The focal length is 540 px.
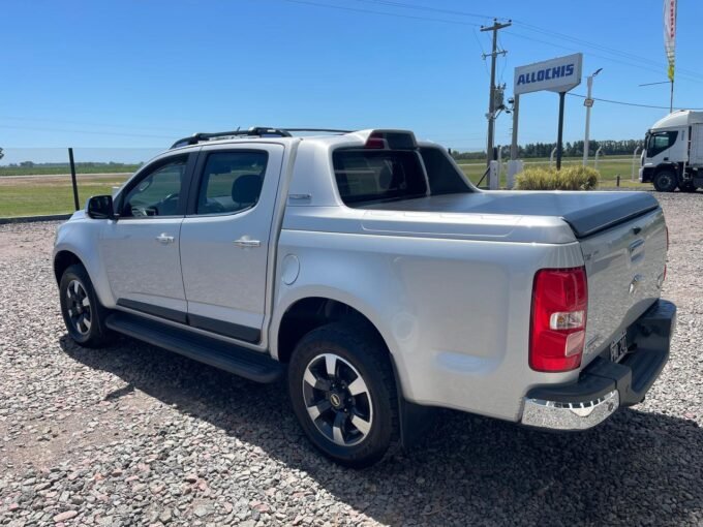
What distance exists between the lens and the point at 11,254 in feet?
33.9

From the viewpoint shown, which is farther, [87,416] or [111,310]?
[111,310]

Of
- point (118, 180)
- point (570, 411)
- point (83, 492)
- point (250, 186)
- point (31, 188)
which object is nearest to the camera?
point (570, 411)

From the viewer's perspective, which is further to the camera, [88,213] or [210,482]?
[88,213]

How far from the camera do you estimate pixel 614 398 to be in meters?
2.49

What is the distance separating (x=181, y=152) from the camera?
162 inches

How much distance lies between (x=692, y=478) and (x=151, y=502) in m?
2.94

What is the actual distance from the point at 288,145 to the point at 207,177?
0.84 metres

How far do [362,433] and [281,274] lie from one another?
3.38ft

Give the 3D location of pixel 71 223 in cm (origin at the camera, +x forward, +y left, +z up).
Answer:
(502, 259, 37)

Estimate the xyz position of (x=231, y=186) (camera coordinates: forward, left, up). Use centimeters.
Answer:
(381, 85, 54)

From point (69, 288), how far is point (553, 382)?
4.51 metres

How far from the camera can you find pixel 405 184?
421cm

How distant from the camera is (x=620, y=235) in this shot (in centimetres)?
269

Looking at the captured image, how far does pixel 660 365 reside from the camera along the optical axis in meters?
3.15

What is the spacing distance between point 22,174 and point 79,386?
128 feet

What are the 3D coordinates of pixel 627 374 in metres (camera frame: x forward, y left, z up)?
(2.60, -1.32, -0.53)

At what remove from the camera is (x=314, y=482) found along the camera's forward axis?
3.04 metres

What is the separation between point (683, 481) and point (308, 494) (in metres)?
2.05

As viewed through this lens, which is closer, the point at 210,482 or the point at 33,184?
the point at 210,482

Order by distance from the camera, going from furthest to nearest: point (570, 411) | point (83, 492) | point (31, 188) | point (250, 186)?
point (31, 188)
point (250, 186)
point (83, 492)
point (570, 411)

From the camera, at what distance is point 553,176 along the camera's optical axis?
19.0 m

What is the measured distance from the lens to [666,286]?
22.9ft
